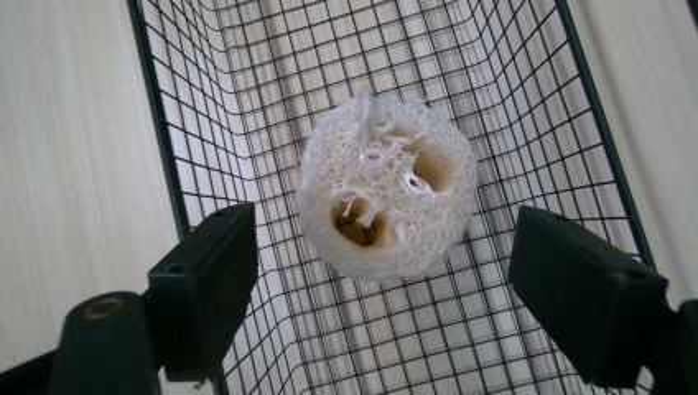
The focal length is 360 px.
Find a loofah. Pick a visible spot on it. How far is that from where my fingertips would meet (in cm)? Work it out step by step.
Where the fingertips would meet: at (376, 224), depth ≈ 11.2 cm
Loofah: at (386, 190), depth ≈ 11.8 cm
Forward = object depth - fingertip depth = 11.8 - 11.2 = 0.6 cm
Right of the fingertips ≈ 0.4 cm
Down from the fingertips ≈ -1.1 cm
Total distance = √(forward² + right² + down²) = √(0.6² + 0.4² + (-1.1)²) = 1.3 cm
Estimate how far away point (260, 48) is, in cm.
20.9
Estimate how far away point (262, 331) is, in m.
0.199
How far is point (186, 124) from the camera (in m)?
0.209
